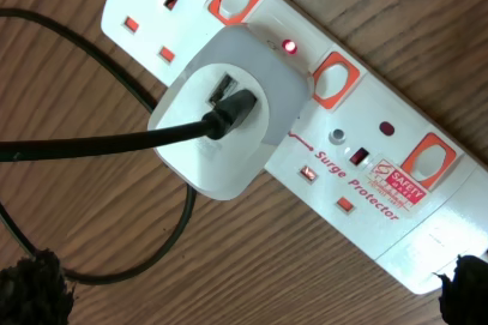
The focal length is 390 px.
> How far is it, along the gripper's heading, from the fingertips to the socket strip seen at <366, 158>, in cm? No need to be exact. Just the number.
8
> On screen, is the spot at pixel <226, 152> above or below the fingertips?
above
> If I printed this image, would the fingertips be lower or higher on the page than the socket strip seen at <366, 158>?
lower
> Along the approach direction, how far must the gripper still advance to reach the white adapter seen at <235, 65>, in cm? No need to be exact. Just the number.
7
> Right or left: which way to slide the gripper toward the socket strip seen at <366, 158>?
right
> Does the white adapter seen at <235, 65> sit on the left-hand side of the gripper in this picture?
yes
